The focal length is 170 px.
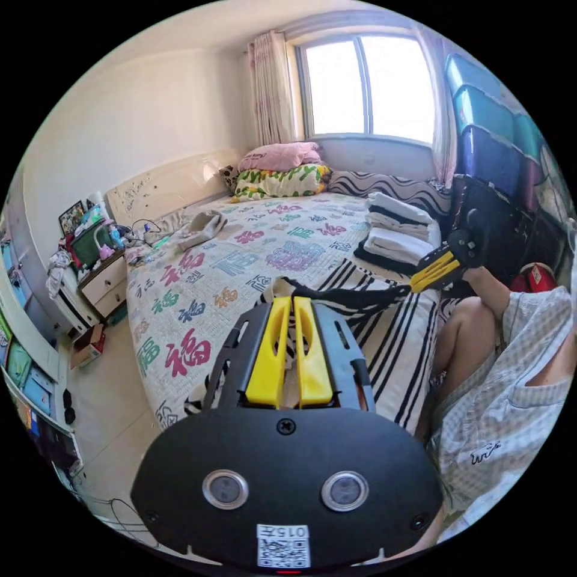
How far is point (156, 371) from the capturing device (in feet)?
0.911

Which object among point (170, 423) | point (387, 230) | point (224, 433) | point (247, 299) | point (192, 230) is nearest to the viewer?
point (224, 433)

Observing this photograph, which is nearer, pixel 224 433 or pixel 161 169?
pixel 224 433

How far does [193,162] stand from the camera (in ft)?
4.593

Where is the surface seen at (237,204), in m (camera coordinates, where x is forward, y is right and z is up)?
(1.267, -0.458, 0.758)

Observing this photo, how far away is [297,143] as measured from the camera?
48.57 inches

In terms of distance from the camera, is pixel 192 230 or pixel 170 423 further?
pixel 192 230

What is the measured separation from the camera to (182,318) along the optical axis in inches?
15.29

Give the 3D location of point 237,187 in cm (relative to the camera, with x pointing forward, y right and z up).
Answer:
(144.2, -53.5, 105.8)

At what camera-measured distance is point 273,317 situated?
0.335 ft

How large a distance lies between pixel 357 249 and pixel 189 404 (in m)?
0.590

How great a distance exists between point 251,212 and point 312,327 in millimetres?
1079

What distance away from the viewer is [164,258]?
0.694 meters

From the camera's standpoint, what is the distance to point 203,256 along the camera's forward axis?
0.613 meters

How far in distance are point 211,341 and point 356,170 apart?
5.795 feet

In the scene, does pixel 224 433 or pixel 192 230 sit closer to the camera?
pixel 224 433

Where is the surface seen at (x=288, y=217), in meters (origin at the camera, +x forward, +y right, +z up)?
(0.813, -0.012, 0.392)

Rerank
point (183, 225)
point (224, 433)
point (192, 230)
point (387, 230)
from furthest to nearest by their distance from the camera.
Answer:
point (183, 225) > point (192, 230) > point (387, 230) > point (224, 433)

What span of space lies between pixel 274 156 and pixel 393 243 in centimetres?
147.3

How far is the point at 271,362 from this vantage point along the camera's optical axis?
0.244 feet

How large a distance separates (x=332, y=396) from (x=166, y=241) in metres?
1.239

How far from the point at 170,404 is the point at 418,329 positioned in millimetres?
516

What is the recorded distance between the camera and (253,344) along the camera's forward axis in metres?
0.082
